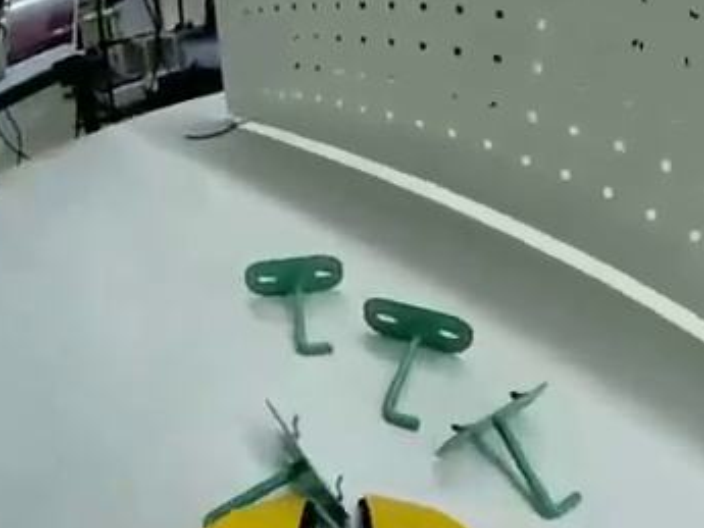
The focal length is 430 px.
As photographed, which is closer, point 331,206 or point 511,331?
point 511,331

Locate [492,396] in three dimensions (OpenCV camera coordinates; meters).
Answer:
(0.054, 0.049, 0.151)

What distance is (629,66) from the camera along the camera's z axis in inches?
6.11

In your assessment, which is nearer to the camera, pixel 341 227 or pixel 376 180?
pixel 341 227

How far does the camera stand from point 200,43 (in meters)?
2.405

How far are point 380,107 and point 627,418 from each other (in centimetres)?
24.3

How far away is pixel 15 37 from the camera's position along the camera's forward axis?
24.26 inches

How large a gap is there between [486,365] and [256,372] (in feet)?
0.301

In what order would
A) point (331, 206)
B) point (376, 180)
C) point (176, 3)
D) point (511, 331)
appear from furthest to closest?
point (176, 3), point (376, 180), point (331, 206), point (511, 331)

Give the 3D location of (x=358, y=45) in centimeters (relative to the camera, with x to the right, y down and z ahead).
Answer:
(0.5, -15.4, 27.5)

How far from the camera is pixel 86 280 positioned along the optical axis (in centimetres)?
21.5

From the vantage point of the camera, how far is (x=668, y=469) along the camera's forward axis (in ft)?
0.377

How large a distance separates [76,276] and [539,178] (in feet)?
0.894

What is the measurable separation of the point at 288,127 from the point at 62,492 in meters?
0.338

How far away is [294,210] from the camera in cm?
27.2

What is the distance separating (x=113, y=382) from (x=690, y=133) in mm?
277

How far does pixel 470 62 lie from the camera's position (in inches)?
8.70

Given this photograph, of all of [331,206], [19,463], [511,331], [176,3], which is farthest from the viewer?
[176,3]

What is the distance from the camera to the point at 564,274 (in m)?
0.216

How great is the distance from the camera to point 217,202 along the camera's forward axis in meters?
0.286

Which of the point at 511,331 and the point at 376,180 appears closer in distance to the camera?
the point at 511,331

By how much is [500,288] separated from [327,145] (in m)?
0.214

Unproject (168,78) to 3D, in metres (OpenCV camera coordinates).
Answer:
(-1.117, -1.173, 2.323)
